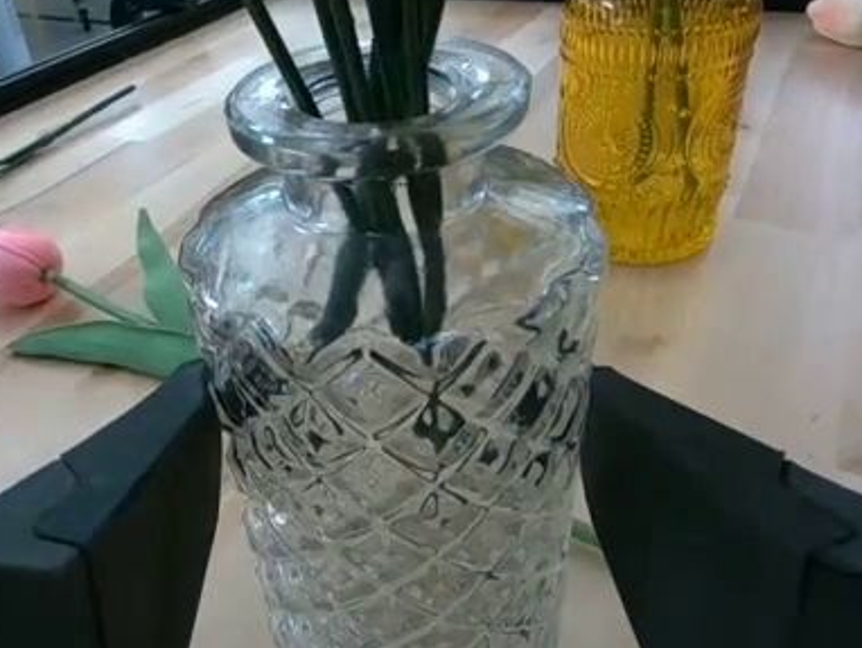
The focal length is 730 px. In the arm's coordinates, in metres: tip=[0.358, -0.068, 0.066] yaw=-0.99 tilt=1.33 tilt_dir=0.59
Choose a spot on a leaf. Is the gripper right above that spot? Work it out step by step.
Leaf: pixel (163, 294)
Spot straight below the gripper: (401, 398)
Offset right in the picture ~ -0.077 m
Offset up in the picture ~ 0.139 m
Picture right, in the arm's axes = (cos(yaw), sin(yaw)) = (cos(-0.99), sin(-0.99)) = (0.549, -0.836)
Picture up, in the arm's axes = (-sin(yaw), cos(yaw)) = (0.836, 0.549)
Move = offset right * picture right + offset up * picture up = -0.077 * (0.549, -0.836) + 0.139 * (0.836, 0.549) = (0.074, 0.141) m
Target = tip + move = (0.358, -0.068) + (0.074, 0.141) = (0.432, 0.073) m
Length of the move = sqrt(0.074**2 + 0.141**2) = 0.159 m
Lined up (within 0.02 m)? 0.159 >= 0.02, so no
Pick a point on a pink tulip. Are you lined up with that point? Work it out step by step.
Pink tulip: pixel (3, 263)
Spot straight below the gripper: (401, 398)
Offset right in the picture ~ -0.145 m
Offset up in the picture ~ 0.160 m
Picture right, in the arm's axes = (cos(yaw), sin(yaw)) = (cos(-0.99), sin(-0.99)) = (0.549, -0.836)
Picture up, in the arm's axes = (-sin(yaw), cos(yaw)) = (0.836, 0.549)
Move = offset right * picture right + offset up * picture up = -0.145 * (0.549, -0.836) + 0.160 * (0.836, 0.549) = (0.054, 0.209) m
Target = tip + move = (0.358, -0.068) + (0.054, 0.209) = (0.412, 0.141) m
Length of the move = sqrt(0.054**2 + 0.209**2) = 0.216 m
Lined up (within 0.02 m)? 0.216 >= 0.02, so no
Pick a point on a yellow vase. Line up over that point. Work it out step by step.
Yellow vase: pixel (666, 3)
Spot straight below the gripper: (401, 398)
Offset right in the picture ~ 0.098 m
Offset up in the picture ~ 0.160 m
Picture right, in the arm's axes = (cos(yaw), sin(yaw)) = (cos(-0.99), sin(-0.99)) = (0.549, -0.836)
Picture up, in the arm's axes = (-sin(yaw), cos(yaw)) = (0.836, 0.549)
Move = offset right * picture right + offset up * picture up = 0.098 * (0.549, -0.836) + 0.160 * (0.836, 0.549) = (0.188, 0.006) m
Target = tip + move = (0.358, -0.068) + (0.188, 0.006) = (0.546, -0.062) m
Length of the move = sqrt(0.188**2 + 0.006**2) = 0.188 m
Lined up to begin with (within 0.02 m)? 0.188 >= 0.02, so no
